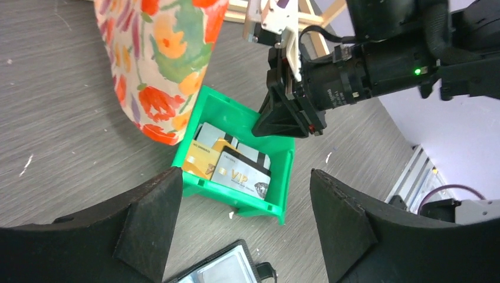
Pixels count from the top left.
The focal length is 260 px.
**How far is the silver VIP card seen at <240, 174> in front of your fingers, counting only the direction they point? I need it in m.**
Something like 0.114 m.

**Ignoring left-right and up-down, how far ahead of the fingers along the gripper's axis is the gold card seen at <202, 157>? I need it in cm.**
Approximately 12.1 cm.

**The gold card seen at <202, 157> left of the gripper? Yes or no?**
yes

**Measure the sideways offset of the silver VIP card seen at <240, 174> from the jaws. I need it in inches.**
Looks like 0.4 in to the left.

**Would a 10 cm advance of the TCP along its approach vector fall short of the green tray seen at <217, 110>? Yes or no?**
yes

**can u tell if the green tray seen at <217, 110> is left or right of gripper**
Going by the photo, left.

